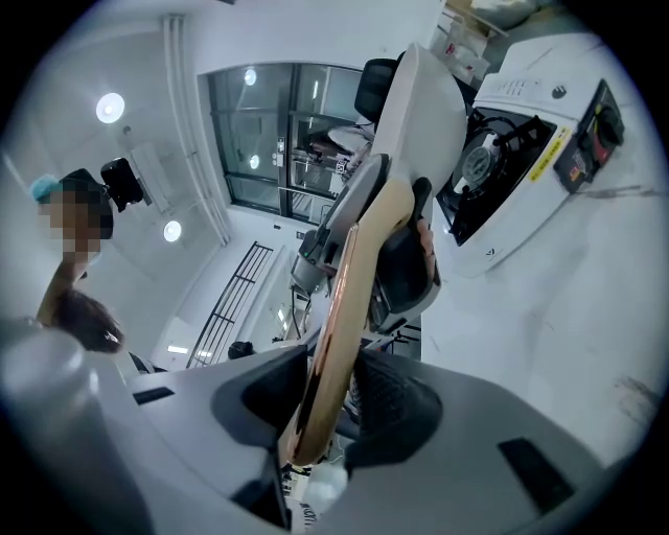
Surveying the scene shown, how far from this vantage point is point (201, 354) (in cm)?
319.1

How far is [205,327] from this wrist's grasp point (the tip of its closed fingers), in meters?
4.941

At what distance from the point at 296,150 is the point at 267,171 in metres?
1.004

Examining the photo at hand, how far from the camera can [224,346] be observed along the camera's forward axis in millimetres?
3453

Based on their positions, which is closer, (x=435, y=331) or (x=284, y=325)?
(x=435, y=331)

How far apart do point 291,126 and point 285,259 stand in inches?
135.03

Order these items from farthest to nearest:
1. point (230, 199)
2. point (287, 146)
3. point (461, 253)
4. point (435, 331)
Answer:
point (230, 199)
point (287, 146)
point (435, 331)
point (461, 253)

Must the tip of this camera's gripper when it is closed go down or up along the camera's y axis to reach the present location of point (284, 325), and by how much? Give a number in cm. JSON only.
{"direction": "down", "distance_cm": 179.2}

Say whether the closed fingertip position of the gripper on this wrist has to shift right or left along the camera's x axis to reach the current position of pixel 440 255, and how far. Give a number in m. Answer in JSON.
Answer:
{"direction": "right", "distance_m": 0.278}

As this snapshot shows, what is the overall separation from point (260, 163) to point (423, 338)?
4.236 meters

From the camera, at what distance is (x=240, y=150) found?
2847 mm

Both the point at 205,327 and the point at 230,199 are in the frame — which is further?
the point at 230,199

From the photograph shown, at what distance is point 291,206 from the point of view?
13.076 feet

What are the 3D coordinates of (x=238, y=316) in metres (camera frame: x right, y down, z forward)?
(-2.366, 1.168, 3.657)

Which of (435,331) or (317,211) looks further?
(317,211)

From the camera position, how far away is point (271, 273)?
442.3 cm

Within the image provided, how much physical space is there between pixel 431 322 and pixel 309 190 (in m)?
3.733

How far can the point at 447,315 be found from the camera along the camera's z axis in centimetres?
26.6

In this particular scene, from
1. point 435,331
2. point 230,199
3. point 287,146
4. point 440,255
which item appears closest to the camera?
point 435,331

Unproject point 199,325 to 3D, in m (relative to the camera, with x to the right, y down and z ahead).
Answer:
(-3.545, 1.475, 3.403)

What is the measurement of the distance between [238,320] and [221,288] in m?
1.134

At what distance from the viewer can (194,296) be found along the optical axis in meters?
3.677

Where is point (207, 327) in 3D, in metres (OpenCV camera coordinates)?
(-3.314, 1.529, 3.482)

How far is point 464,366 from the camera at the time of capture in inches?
7.21

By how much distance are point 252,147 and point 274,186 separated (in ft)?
3.430

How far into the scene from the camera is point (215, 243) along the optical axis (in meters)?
4.553

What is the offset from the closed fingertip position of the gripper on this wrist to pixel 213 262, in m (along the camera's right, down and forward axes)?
(-3.623, -0.303, 4.144)
